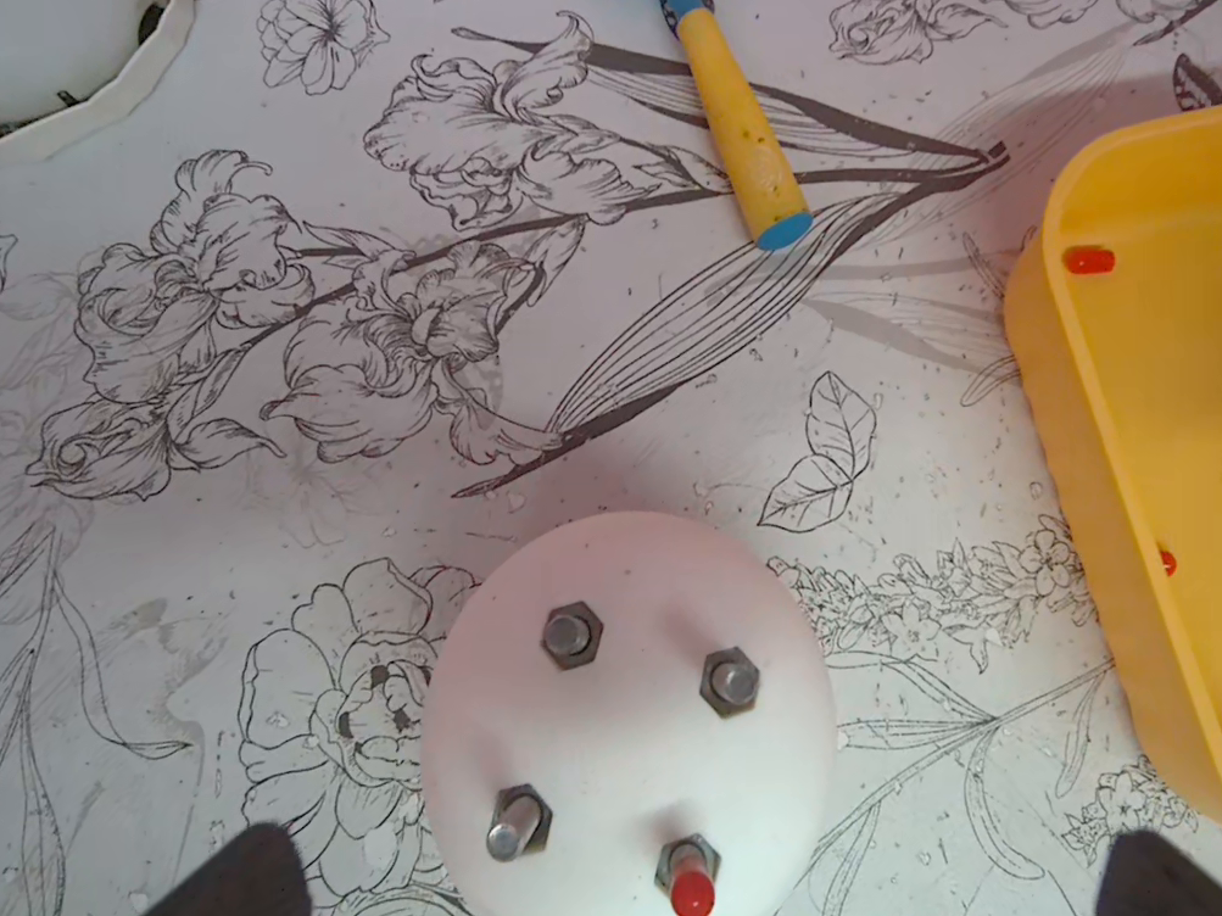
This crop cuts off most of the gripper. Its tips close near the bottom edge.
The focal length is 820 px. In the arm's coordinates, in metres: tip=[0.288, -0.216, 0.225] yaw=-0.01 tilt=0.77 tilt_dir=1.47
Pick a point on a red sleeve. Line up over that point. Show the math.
Red sleeve: at (690, 892)
Going straight down, the gripper lands at: (672, 783)
Gap right in the image ≈ 0.004 m
Gap up in the image ≈ -0.018 m
Image right, in the arm's axes = (cos(yaw), sin(yaw)) = (cos(-0.01), sin(-0.01)) = (1.000, -0.010)
Image up, in the arm's axes = (-sin(yaw), cos(yaw)) = (0.010, 1.000)
Move = gap right · image right + gap up · image up = 0.004 · (1.000, -0.010) + (-0.018) · (0.010, 1.000) = (0.004, -0.018) m
New position = tip + move = (0.288, -0.216) + (0.004, -0.018) = (0.292, -0.234) m
Distance to move = √(0.004² + (-0.018)²) = 0.018 m
Lined up to begin with (within 0.02 m)? 0.018 < 0.02, so yes
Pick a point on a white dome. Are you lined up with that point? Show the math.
White dome: at (628, 746)
Going straight down, the gripper lands at: (672, 783)
Gap right in the image ≈ -0.010 m
Gap up in the image ≈ 0.007 m
Image right, in the arm's axes = (cos(yaw), sin(yaw)) = (cos(-0.01), sin(-0.01)) = (1.000, -0.010)
Image up, in the arm's axes = (-sin(yaw), cos(yaw)) = (0.010, 1.000)
Move = gap right · image right + gap up · image up = -0.010 · (1.000, -0.010) + 0.007 · (0.010, 1.000) = (-0.010, 0.007) m
New position = tip + move = (0.288, -0.216) + (-0.010, 0.007) = (0.278, -0.209) m
Distance to move = √((-0.010)² + 0.007²) = 0.012 m
Lined up (within 0.02 m)? 0.012 < 0.02, so yes
